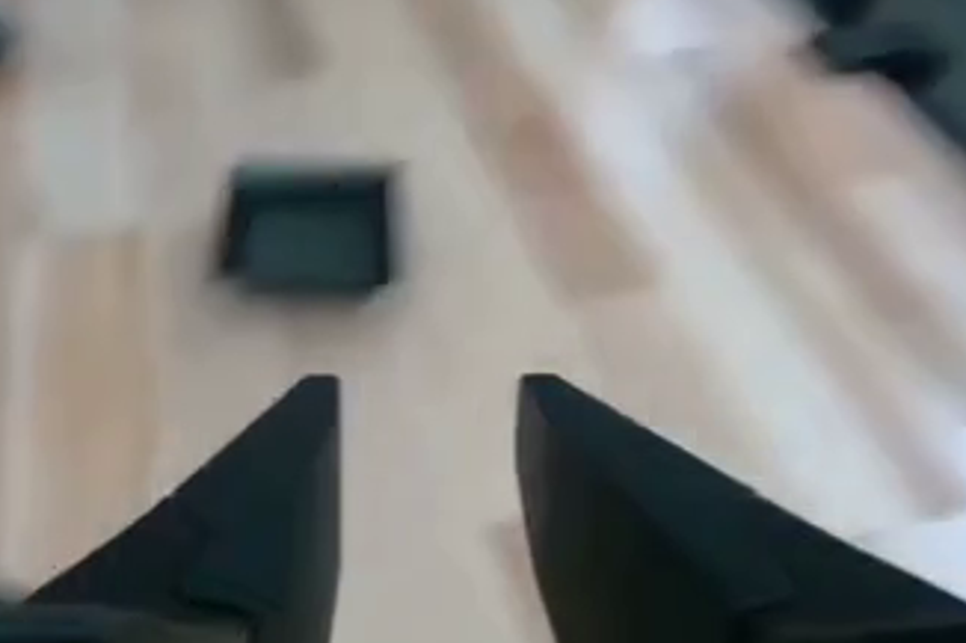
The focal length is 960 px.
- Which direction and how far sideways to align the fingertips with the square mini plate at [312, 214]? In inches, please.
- left: 0.9in
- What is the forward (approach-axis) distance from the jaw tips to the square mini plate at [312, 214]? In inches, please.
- 9.4in
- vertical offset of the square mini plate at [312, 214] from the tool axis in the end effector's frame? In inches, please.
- down: 1.9in
